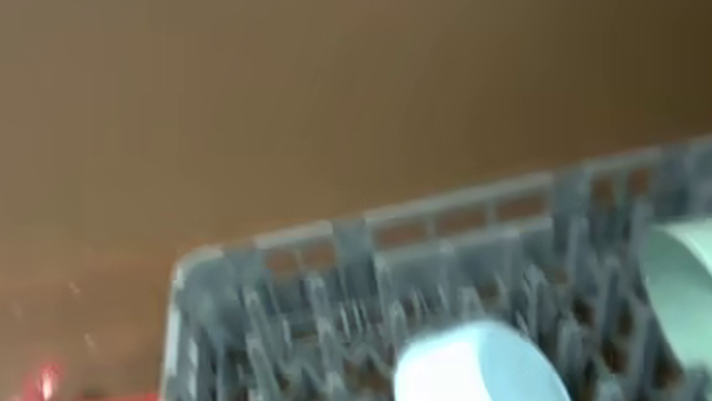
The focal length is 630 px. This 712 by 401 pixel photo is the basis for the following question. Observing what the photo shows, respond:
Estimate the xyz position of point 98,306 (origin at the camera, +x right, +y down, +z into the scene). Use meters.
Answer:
(-0.272, 0.112, 0.647)

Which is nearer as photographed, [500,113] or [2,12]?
[2,12]

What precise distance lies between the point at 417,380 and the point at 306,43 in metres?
0.38

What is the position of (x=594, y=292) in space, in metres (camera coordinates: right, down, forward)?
(0.199, 0.078, 0.533)

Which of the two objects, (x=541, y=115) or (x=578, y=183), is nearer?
(x=578, y=183)

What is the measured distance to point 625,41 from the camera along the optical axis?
2.133 ft

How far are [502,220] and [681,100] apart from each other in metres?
0.28

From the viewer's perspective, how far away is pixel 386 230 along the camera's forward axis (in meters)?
0.55

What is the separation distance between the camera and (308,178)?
27.87 inches

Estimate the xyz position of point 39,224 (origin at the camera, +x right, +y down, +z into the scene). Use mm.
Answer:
(-368, 28, 715)

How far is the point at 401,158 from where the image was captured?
27.65 inches

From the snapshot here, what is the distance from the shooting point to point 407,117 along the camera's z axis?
67.7 centimetres

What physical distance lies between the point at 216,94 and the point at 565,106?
363 mm

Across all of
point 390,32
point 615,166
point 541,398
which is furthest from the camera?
point 390,32

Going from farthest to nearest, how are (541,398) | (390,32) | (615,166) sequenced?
(390,32) → (615,166) → (541,398)

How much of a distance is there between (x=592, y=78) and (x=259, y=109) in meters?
0.34

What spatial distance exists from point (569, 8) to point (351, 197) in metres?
0.29

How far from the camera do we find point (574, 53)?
2.140 ft

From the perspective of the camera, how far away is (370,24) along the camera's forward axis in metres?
0.62

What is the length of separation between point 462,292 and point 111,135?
400 millimetres

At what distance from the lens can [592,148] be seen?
712 millimetres

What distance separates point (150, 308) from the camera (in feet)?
2.08

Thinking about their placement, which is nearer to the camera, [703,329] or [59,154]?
[703,329]
